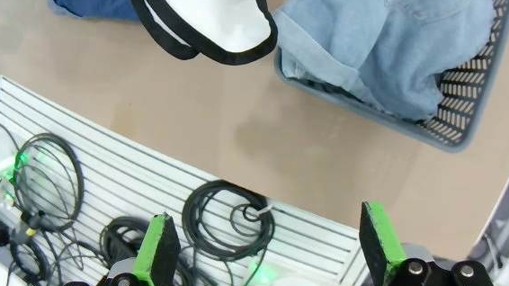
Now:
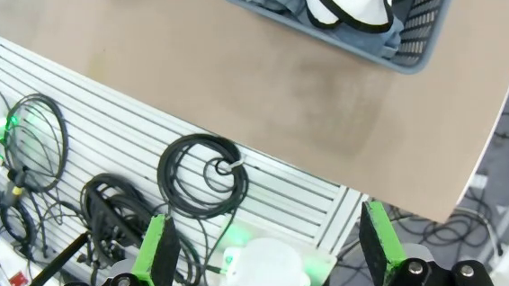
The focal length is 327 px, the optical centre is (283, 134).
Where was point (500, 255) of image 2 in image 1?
[500, 268]
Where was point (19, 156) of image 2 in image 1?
[30, 195]
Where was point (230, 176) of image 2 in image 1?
[258, 222]
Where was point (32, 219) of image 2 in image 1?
[46, 257]
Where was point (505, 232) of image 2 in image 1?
[505, 244]
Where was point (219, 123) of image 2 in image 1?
[257, 182]
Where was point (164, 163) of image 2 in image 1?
[188, 207]
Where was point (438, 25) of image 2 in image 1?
[481, 105]
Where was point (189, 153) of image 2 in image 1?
[215, 198]
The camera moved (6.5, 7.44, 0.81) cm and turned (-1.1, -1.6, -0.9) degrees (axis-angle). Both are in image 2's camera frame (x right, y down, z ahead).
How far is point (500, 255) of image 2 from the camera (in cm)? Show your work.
Match in image 1: (500, 268)
Lens distortion: too large to triangulate
Depth by eye: about 128.1 cm
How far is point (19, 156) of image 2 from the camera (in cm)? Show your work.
Match in image 1: (30, 195)
Lens distortion: too large to triangulate
Depth by eye: about 65.3 cm
